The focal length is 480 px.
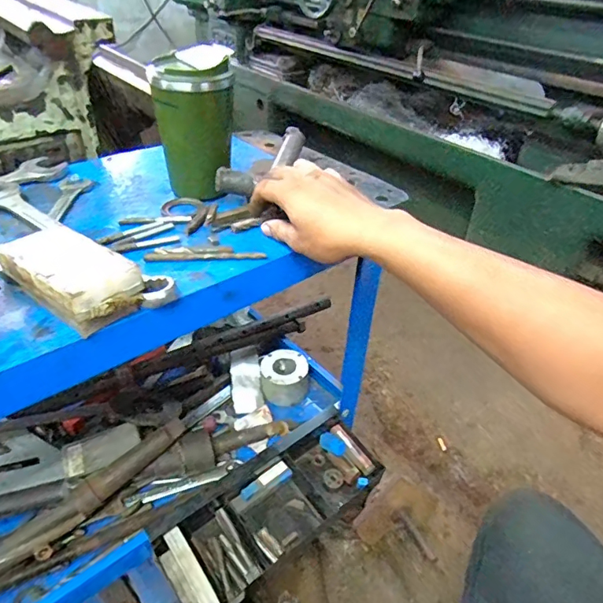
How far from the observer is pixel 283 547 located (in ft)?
1.979

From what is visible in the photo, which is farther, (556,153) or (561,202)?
(556,153)

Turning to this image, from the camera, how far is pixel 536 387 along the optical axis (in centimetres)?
34.9

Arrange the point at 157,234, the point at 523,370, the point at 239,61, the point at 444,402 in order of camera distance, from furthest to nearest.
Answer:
the point at 239,61 > the point at 444,402 > the point at 157,234 > the point at 523,370

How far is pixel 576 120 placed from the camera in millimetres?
1229

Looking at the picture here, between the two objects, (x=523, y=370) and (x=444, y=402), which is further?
(x=444, y=402)

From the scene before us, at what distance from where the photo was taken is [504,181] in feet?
4.693

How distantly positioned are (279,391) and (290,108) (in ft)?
5.191

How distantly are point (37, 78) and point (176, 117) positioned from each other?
226 mm

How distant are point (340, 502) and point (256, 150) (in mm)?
503

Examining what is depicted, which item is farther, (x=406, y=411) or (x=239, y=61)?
(x=239, y=61)

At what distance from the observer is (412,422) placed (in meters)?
1.195

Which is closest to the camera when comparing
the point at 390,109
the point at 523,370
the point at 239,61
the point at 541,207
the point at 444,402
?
the point at 523,370

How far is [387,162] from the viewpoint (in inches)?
71.14

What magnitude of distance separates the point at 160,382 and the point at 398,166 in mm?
1333

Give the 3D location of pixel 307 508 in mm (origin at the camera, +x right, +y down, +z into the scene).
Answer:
(8, 279, 647)

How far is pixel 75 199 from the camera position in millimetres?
539

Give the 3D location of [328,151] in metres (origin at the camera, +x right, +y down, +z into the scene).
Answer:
(0.116, -0.642, 2.049)

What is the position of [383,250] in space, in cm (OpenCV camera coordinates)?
(6.6, -4.1, 38.5)

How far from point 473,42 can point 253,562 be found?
147.8cm

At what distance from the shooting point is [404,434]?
1.163 metres

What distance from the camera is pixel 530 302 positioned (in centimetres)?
34.0

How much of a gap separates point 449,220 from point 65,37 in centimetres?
144.8
